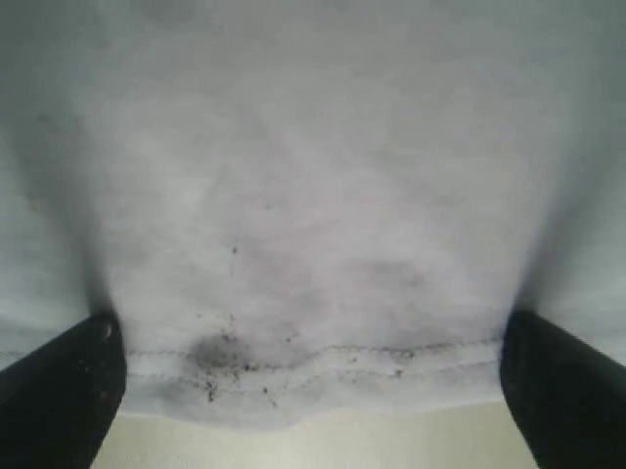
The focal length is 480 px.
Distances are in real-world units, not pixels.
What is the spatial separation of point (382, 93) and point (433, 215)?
29 millimetres

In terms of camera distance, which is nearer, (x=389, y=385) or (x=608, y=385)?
(x=608, y=385)

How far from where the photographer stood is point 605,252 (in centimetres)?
11.0

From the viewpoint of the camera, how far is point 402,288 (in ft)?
0.375

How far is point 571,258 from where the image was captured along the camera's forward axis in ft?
0.362

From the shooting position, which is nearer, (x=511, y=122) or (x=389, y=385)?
(x=511, y=122)

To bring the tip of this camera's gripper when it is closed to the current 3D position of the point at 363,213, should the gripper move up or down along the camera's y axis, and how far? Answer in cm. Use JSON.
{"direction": "up", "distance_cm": 3.4}

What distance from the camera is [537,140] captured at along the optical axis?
0.100 metres

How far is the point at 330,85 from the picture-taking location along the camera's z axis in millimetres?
97

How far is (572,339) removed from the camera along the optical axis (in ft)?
0.333

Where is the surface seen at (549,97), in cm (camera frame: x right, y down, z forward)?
(4.7, -2.4, 9.6)

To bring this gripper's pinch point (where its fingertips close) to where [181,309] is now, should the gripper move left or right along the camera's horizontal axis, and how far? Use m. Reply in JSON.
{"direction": "left", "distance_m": 0.033}

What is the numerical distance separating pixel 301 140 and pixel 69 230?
58mm

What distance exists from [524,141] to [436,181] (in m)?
0.019

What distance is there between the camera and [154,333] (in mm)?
122

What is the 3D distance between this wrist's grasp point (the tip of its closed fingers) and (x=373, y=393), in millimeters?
20

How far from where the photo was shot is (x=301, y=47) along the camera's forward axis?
94 mm

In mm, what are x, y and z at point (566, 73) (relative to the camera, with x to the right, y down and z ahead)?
(50, -28, 95)

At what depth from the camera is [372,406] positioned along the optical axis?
0.127 metres

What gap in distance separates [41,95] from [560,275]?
119 mm

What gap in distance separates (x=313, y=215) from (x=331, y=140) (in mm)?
18

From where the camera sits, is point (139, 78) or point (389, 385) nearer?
point (139, 78)

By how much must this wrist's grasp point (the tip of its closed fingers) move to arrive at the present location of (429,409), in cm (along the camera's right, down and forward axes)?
(3.0, 1.7, 0.8)

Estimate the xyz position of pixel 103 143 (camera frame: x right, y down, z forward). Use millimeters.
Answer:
(-44, -16, 103)
